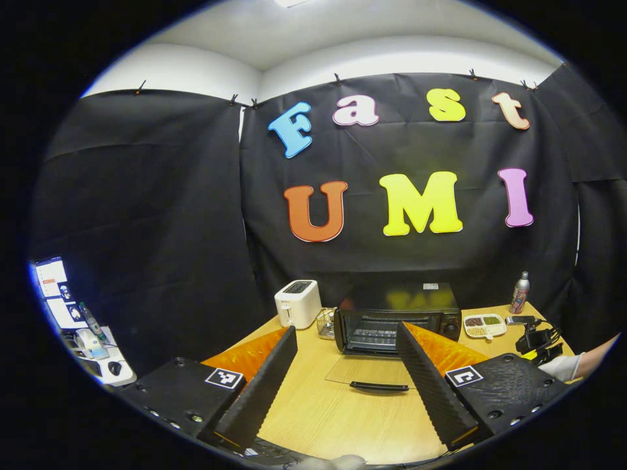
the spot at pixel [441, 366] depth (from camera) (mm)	69
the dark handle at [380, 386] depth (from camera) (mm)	350
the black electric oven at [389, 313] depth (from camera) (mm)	446
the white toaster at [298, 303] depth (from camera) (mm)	689
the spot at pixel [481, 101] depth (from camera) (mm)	539
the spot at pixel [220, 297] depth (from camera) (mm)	884
